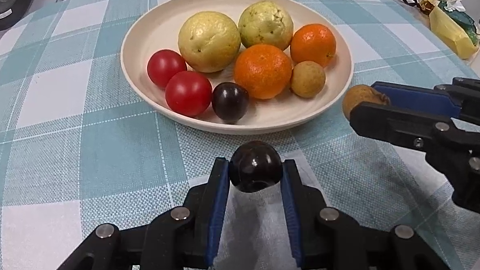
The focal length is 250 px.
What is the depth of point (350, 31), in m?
0.29
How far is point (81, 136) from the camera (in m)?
0.15
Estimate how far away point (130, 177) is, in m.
0.14
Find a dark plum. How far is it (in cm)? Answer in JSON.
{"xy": [256, 166], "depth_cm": 11.2}
